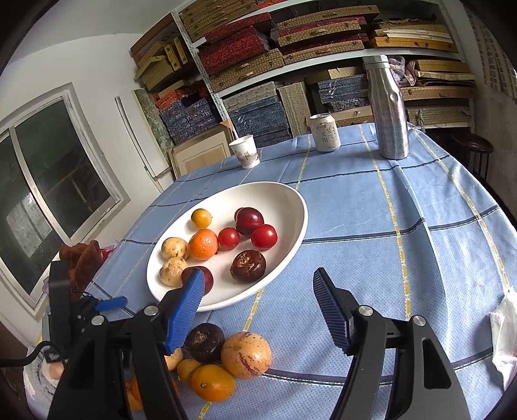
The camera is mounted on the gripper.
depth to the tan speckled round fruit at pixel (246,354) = 5.1 in.
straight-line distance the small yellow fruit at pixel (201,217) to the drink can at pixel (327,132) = 13.3 in.
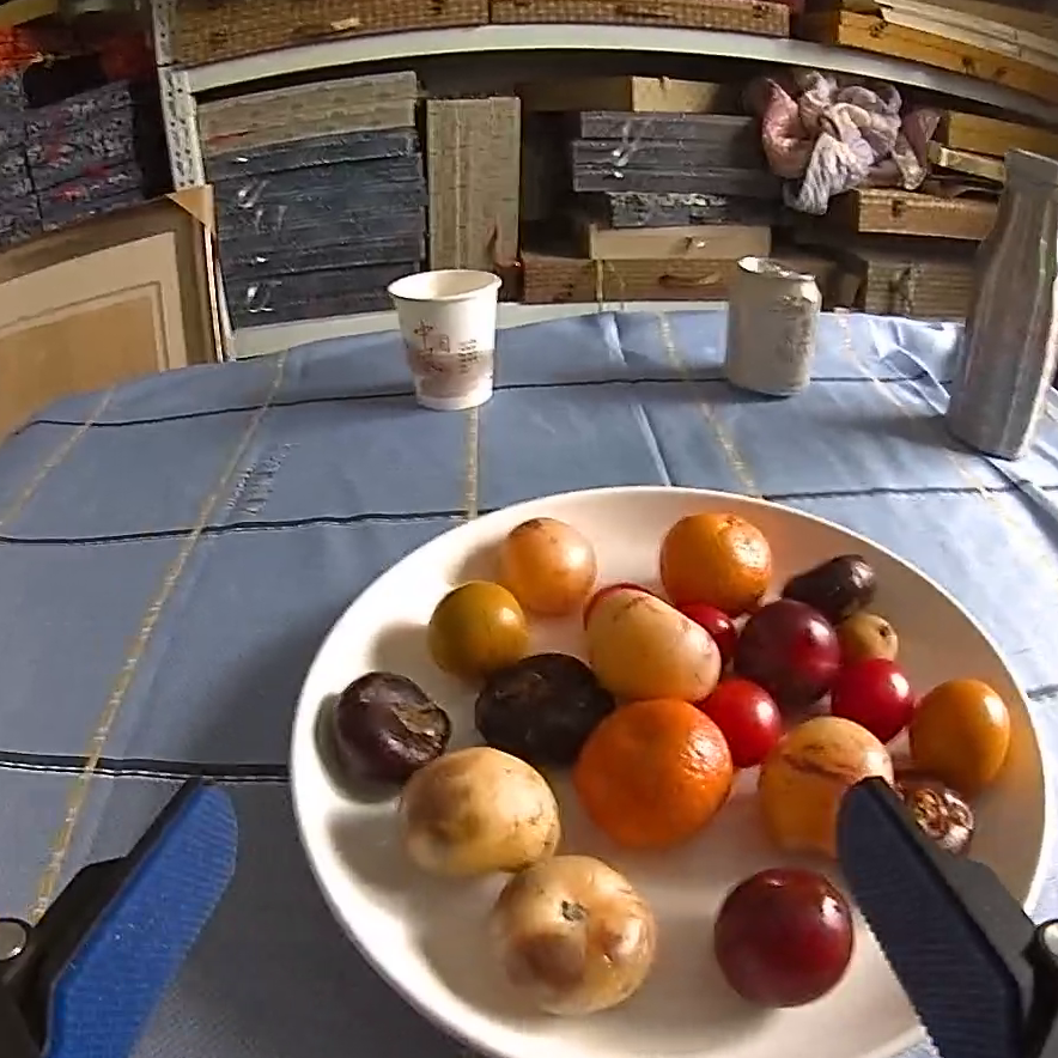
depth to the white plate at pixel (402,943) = 6.9 in.
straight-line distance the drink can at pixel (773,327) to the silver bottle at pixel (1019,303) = 6.8 in.
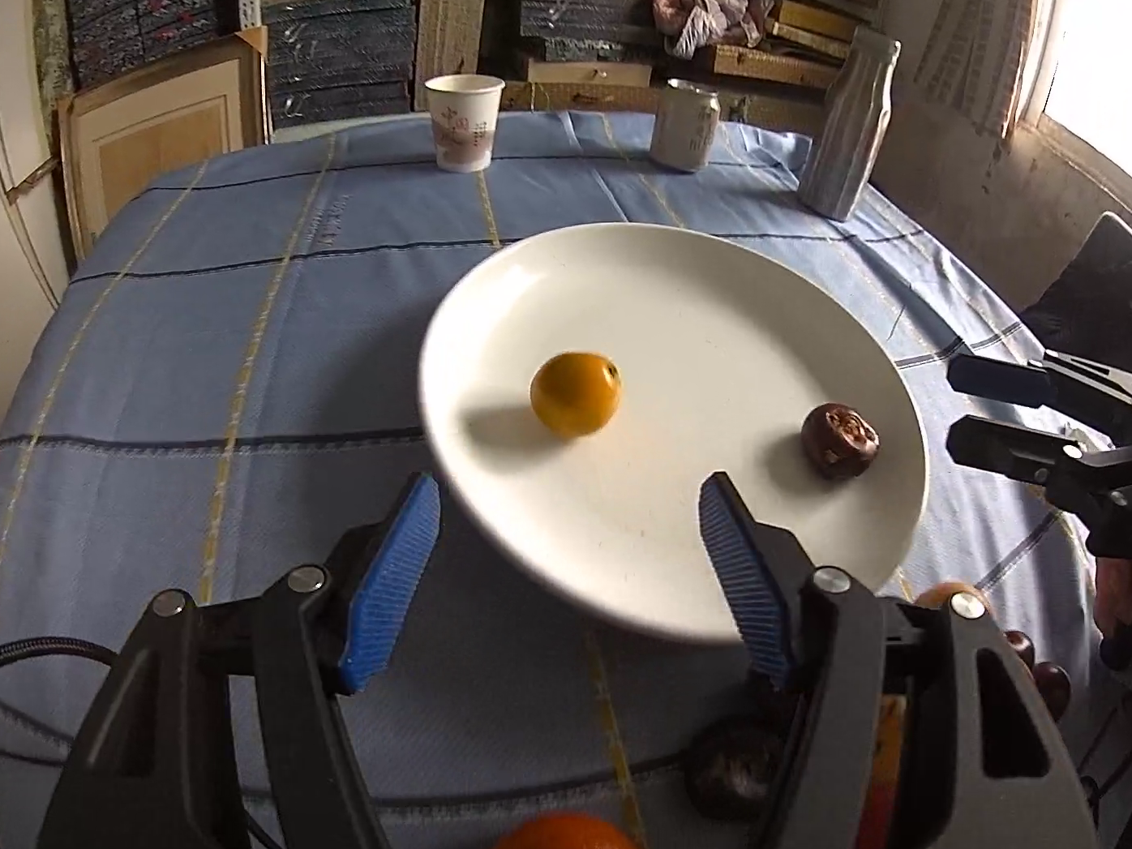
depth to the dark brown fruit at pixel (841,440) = 8.2 in.
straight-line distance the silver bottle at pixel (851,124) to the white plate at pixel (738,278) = 10.6 in.
